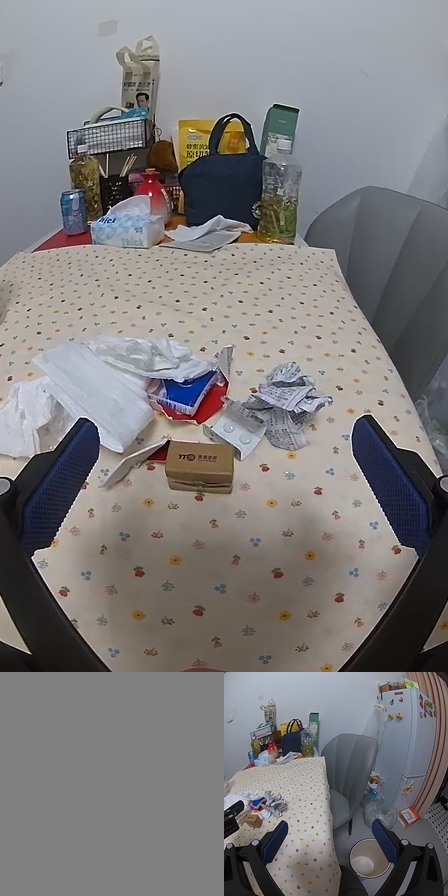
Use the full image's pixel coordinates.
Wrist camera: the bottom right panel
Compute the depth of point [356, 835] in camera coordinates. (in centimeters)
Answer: 97.4 centimeters
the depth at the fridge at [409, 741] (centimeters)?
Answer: 69.9 centimeters
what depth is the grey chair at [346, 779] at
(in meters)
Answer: 0.781 meters
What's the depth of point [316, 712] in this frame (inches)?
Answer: 34.9 inches
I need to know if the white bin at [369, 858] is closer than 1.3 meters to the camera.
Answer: yep
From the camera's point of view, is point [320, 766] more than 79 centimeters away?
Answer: nope
